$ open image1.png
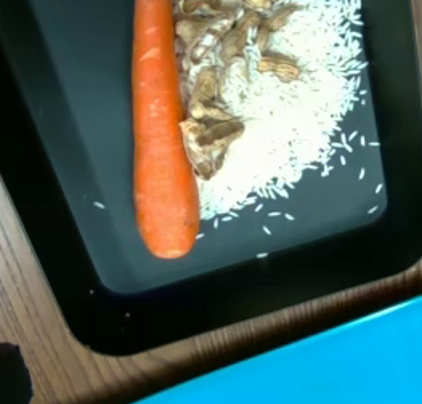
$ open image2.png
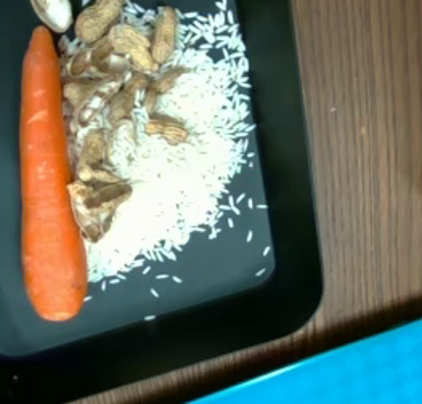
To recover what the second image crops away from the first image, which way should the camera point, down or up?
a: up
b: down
b
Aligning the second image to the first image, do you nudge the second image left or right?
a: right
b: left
a
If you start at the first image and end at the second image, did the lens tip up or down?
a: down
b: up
b
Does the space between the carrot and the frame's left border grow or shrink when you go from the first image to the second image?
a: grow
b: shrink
b
